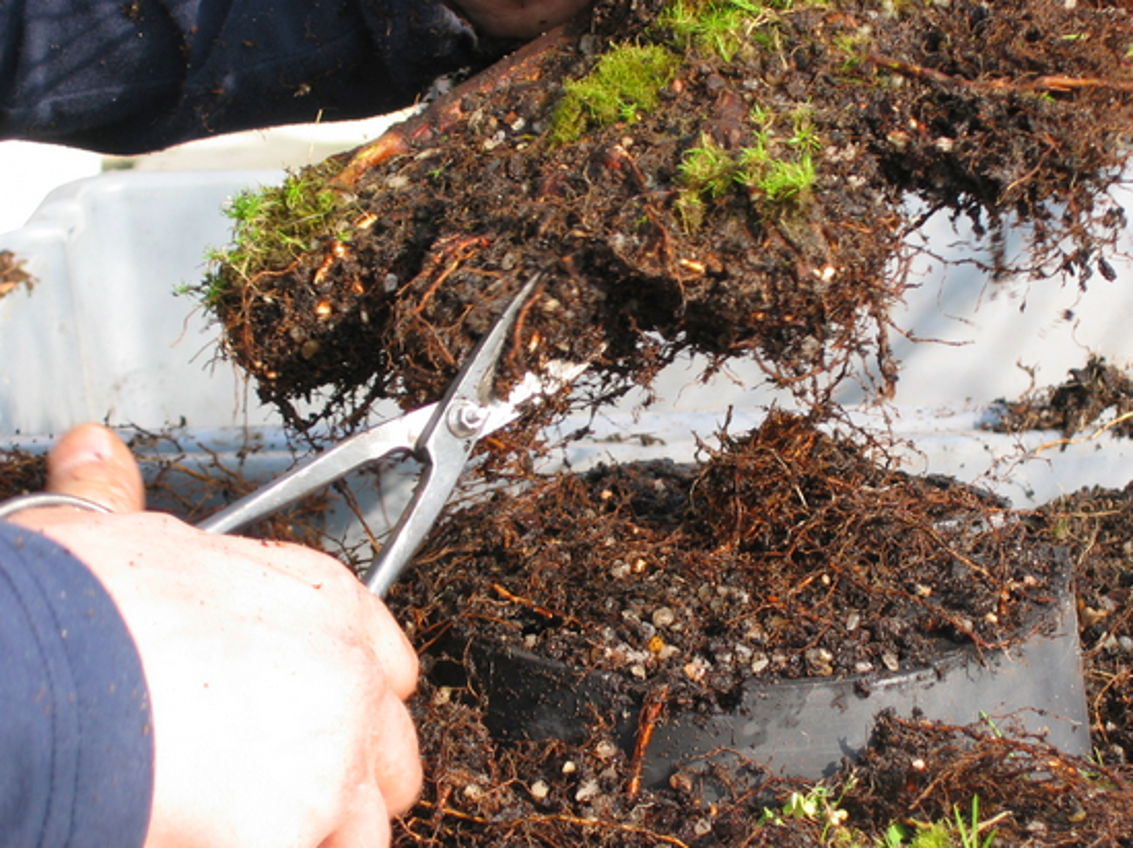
sensor-to-black plastic pot distance (millimetres): 321
